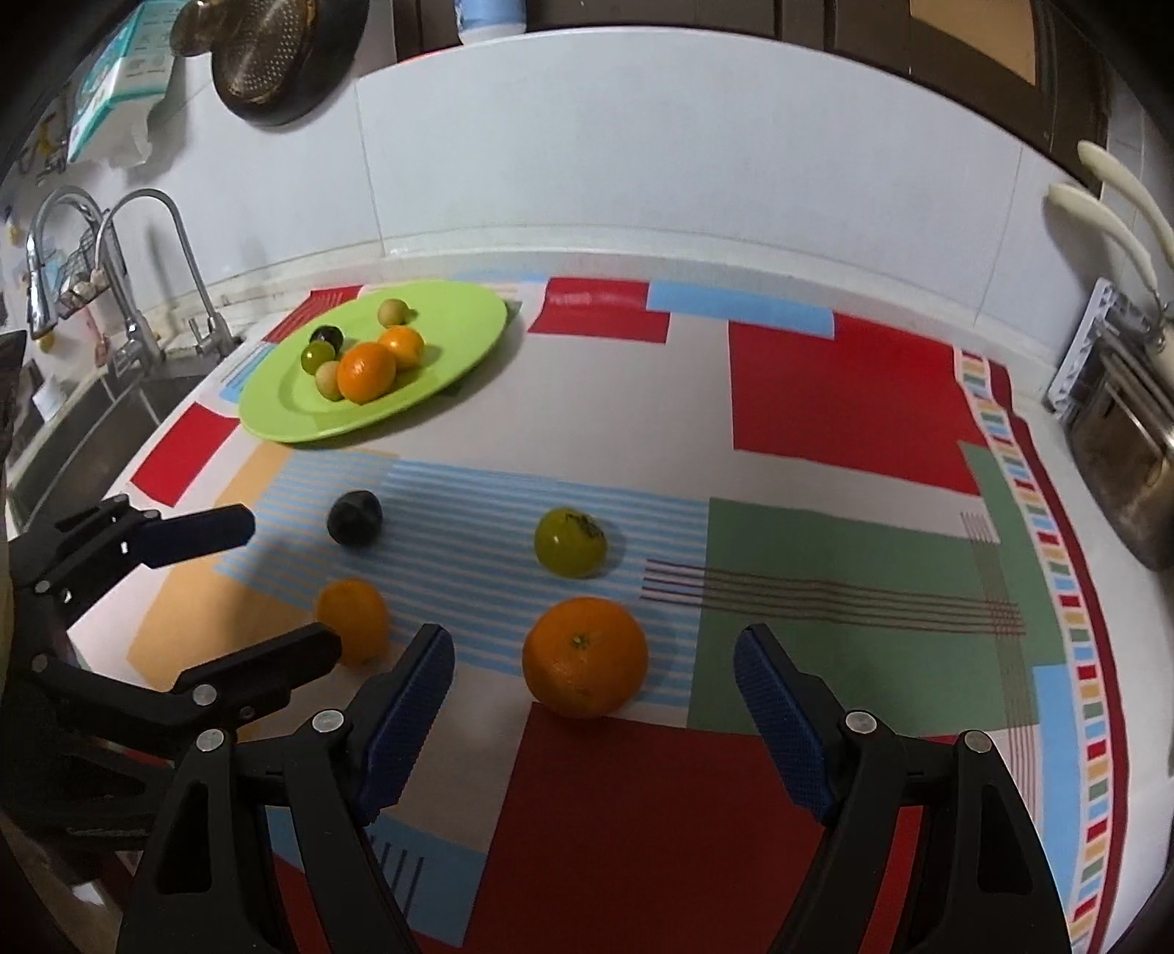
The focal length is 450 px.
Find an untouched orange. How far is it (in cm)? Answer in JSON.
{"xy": [585, 657], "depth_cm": 12.8}
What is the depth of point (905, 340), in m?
0.298
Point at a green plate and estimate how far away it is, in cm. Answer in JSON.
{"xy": [458, 319], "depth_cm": 31.8}
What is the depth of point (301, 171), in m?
0.298
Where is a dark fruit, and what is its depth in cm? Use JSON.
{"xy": [356, 514], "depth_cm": 18.0}
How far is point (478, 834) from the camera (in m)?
0.116
